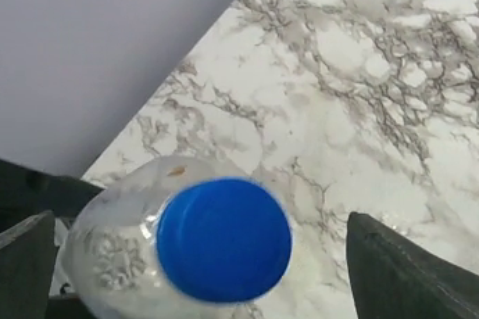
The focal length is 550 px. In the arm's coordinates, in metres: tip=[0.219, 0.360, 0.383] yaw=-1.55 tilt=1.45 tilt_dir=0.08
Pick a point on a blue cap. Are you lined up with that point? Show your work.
Blue cap: at (222, 233)
Going straight down, the gripper lands at: (198, 229)
Error right in the image ~ 0.015 m
Error up in the image ~ -0.009 m
Image right, in the arm's axes = (cos(yaw), sin(yaw)) = (cos(-1.55), sin(-1.55)) = (0.021, -1.000)
Image up, in the arm's axes = (-sin(yaw), cos(yaw)) = (1.000, 0.021)
Move = error right * image right + error up * image up = 0.015 * (0.021, -1.000) + (-0.009) * (1.000, 0.021) = (-0.009, -0.015) m
Goal = tip + move = (0.219, 0.360) + (-0.009, -0.015) = (0.210, 0.345) m
Length of the move = sqrt((-0.009)**2 + (-0.015)**2) = 0.017 m
Lined up (within 0.02 m)? 0.017 < 0.02, so yes
